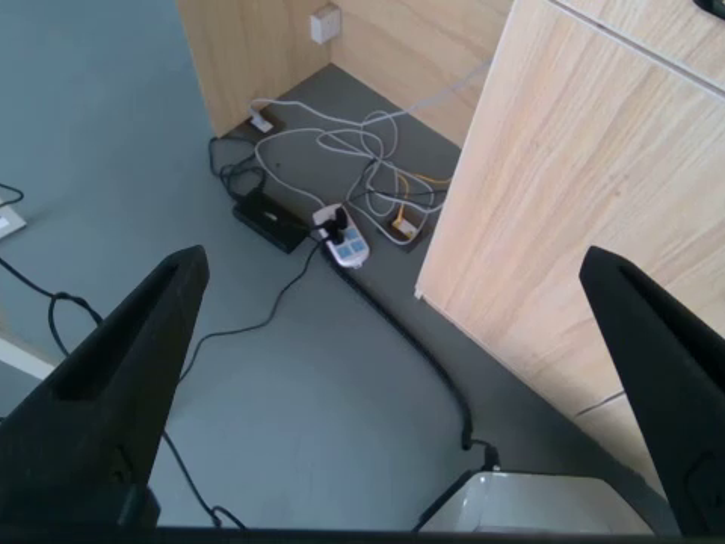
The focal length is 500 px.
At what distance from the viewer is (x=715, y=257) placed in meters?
0.589

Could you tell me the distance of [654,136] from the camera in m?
0.544

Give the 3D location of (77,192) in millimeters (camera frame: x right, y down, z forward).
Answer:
(-683, -190, 1214)

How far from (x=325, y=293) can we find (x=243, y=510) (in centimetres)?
47.5

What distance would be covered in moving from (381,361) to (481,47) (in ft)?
2.373

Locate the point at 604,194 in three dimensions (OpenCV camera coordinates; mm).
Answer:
(304, -97, 633)

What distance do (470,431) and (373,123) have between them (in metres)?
0.827

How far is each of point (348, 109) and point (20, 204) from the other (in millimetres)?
843

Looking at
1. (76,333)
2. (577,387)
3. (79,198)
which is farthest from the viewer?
(79,198)

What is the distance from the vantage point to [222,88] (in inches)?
48.53

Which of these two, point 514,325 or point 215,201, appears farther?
point 215,201

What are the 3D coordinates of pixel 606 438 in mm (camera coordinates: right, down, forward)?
(492, 337, 1011)

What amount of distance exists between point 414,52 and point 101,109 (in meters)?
0.826

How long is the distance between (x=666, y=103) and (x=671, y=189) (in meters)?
0.104

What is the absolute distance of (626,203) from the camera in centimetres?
62.1

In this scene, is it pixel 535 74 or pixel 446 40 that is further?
pixel 446 40

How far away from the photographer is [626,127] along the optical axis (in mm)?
558

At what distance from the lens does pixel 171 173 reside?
1.265 metres

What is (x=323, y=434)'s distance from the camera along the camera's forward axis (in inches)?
40.58

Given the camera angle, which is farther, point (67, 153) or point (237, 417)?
point (67, 153)

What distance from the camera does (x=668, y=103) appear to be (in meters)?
0.513

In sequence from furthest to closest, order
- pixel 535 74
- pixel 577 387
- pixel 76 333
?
1. pixel 76 333
2. pixel 577 387
3. pixel 535 74

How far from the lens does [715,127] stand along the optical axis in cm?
49.8
